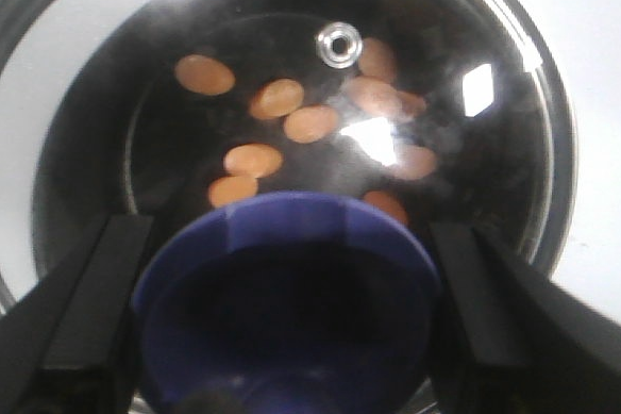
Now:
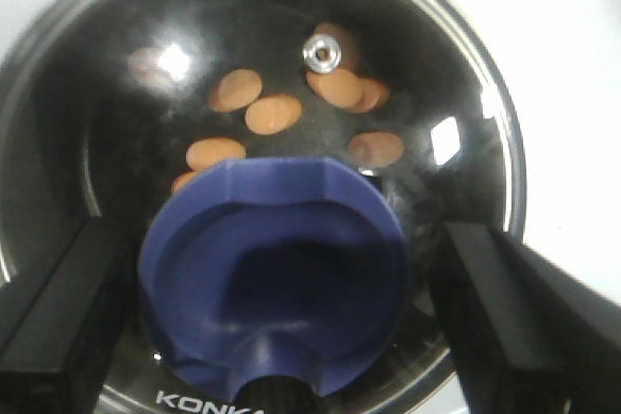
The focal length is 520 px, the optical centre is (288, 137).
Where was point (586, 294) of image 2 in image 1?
on the gripper
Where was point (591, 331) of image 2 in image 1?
on the gripper
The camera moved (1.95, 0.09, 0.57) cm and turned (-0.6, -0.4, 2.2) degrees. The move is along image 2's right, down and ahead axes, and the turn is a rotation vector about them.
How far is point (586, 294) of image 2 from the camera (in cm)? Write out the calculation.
In image 1: it moves with the camera, so can't triangulate
Estimated depth: about 8.3 cm
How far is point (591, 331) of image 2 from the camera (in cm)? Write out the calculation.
In image 1: it moves with the camera, so can't triangulate
Estimated depth: about 7.1 cm
